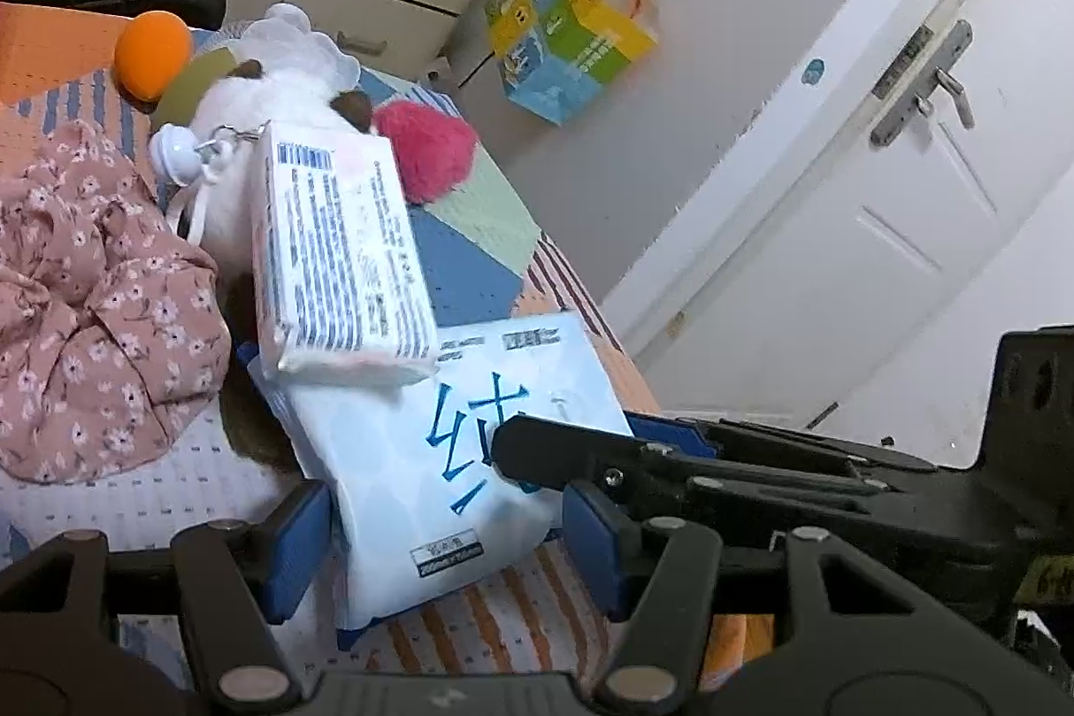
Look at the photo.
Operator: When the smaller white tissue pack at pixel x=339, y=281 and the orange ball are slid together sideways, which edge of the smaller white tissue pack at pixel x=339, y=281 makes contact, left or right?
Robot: left
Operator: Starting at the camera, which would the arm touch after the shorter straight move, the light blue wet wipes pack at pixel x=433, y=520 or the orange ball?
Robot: the light blue wet wipes pack
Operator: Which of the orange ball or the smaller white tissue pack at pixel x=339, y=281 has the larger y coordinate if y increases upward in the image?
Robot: the orange ball
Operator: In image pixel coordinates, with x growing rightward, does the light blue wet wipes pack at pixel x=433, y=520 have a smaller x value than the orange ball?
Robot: no
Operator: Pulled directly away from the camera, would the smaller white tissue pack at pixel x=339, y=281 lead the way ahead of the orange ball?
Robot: no
